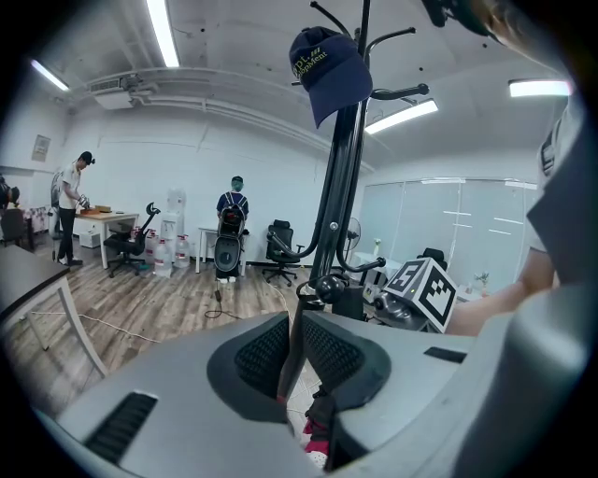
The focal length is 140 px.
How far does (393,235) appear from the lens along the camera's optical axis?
263.0cm

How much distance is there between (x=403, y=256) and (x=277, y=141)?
348.3 centimetres

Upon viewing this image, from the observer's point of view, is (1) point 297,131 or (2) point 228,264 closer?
(2) point 228,264

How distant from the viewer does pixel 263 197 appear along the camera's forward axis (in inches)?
106.54

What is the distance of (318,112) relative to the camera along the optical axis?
189 millimetres

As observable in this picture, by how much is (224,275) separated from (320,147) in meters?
3.132

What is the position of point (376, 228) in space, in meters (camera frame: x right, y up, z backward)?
(1.778, 0.241, -3.020)

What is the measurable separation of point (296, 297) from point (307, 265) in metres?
1.468

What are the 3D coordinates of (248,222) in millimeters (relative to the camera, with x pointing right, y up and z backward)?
(-1007, 316, -2667)

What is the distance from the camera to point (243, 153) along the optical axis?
7.875 ft

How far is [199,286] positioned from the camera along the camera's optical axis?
167.7 centimetres

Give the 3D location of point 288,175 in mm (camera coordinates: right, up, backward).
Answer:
(-234, 1355, -2832)

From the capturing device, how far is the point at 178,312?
1.103 m

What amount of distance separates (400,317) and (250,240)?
283.0 cm

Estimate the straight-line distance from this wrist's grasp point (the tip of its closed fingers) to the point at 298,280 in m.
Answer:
2.664

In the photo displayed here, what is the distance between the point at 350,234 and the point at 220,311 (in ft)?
9.562

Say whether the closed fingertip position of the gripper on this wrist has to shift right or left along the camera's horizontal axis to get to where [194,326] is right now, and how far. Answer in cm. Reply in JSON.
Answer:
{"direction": "left", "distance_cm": 99.7}

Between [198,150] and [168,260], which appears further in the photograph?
[198,150]

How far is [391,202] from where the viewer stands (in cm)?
276.1

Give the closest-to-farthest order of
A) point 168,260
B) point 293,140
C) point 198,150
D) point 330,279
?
point 330,279, point 168,260, point 198,150, point 293,140

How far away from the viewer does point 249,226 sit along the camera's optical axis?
268.5cm

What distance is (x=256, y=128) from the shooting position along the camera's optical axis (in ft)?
7.799

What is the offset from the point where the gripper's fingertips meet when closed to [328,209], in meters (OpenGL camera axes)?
(0.038, 0.099, -0.106)

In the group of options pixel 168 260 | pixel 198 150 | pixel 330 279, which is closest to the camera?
pixel 330 279

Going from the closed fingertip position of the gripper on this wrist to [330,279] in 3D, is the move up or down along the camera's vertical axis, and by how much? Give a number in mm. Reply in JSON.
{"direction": "up", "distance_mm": 21}

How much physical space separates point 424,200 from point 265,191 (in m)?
3.158

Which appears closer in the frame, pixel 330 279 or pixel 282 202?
pixel 330 279
